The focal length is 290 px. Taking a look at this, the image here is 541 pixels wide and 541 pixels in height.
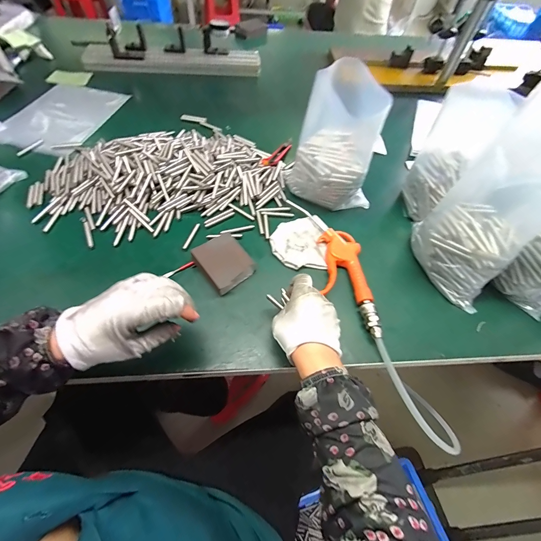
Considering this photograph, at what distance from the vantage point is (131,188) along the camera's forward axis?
1.713ft

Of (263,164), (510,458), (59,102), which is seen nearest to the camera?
(263,164)

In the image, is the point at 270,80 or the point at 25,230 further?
the point at 270,80

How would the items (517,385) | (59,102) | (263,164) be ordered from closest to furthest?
(263,164) → (59,102) → (517,385)

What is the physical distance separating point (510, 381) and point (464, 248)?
1079 millimetres

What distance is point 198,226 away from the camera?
50.0 centimetres

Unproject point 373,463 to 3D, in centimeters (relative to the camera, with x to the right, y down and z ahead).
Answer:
(8.6, 16.0, 24.0)

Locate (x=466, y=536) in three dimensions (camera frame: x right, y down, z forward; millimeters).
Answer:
(536, 726, 789)

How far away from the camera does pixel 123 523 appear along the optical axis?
211 mm

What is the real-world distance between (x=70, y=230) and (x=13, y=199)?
6.22 inches

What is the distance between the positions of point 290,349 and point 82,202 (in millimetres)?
460

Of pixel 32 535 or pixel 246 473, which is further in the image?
pixel 246 473

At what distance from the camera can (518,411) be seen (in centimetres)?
106.3

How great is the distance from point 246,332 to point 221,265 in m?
0.10

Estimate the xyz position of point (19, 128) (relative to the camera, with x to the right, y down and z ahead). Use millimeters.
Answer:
(-566, -319, 637)

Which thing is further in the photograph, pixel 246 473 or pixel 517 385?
pixel 517 385

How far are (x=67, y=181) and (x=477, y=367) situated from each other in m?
1.46

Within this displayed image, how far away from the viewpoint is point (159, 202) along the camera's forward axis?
1.705 feet

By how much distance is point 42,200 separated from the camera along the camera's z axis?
51.2 cm

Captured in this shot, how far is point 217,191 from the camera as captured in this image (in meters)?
0.53

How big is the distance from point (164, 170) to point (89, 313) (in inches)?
13.69

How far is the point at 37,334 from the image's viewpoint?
26.3 centimetres

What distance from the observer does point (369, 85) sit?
0.39 m
